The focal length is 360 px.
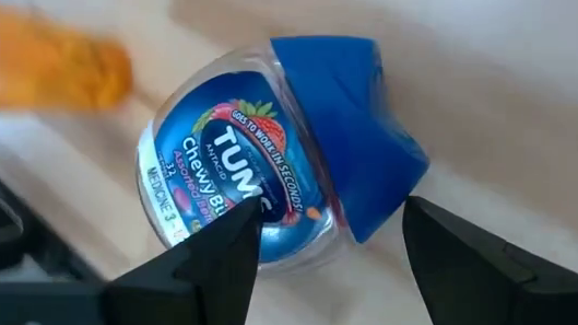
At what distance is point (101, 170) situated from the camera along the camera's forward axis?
174 millimetres

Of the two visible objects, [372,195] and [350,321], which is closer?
[372,195]

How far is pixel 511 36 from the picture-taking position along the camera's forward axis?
0.104 m

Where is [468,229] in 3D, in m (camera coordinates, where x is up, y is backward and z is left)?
(-0.015, -0.079, -0.041)

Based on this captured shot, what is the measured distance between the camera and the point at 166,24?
0.153 m

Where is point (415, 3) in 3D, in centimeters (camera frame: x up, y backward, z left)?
(5.2, -11.4, -4.2)

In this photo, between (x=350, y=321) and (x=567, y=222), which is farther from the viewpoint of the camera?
(x=350, y=321)

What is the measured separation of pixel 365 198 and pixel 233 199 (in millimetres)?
38

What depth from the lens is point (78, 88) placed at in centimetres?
16.6

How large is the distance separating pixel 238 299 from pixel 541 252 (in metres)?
0.092

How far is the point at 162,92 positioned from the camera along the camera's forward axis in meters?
0.157

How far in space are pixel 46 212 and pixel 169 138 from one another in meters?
0.125

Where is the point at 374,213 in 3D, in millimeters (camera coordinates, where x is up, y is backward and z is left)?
(-15, -101, -24)

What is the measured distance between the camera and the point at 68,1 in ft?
0.571

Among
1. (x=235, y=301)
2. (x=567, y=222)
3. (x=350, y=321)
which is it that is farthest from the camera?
(x=350, y=321)

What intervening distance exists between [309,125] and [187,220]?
4.8 centimetres

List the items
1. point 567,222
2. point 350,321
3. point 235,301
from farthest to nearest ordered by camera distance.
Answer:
point 350,321
point 567,222
point 235,301

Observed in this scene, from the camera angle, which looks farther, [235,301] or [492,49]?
[492,49]

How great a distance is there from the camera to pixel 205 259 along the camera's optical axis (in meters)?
0.068

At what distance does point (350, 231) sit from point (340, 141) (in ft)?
0.090

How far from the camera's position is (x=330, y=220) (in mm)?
102

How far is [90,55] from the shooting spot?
0.166 m

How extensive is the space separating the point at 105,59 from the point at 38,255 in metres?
0.114
